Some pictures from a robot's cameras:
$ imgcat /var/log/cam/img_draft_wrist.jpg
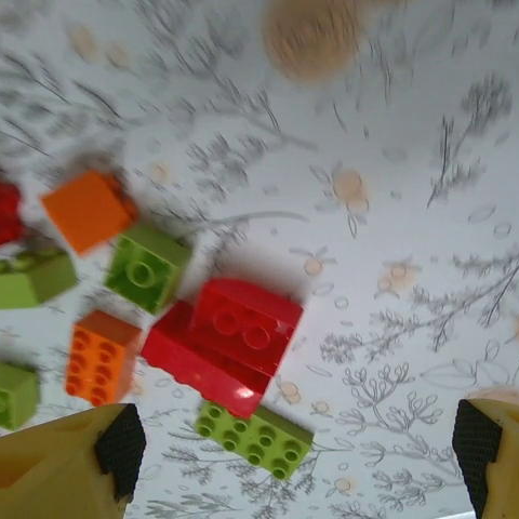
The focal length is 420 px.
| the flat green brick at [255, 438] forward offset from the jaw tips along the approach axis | 102mm. |
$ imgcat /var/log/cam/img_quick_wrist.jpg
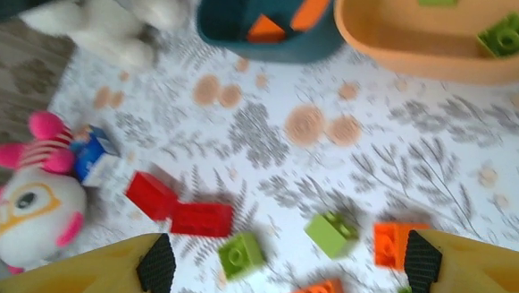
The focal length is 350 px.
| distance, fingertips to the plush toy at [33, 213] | 435mm. |
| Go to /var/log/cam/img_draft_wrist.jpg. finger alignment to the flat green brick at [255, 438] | 22mm to the left, then 119mm down. |
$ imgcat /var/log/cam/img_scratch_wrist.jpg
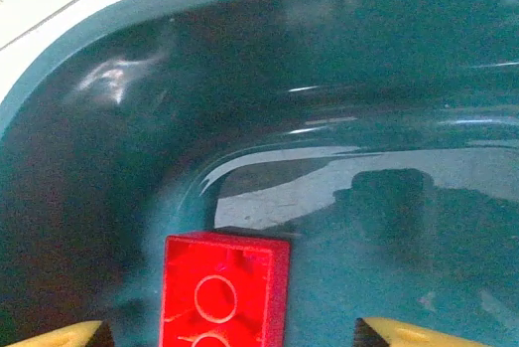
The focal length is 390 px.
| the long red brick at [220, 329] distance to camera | 104mm. |
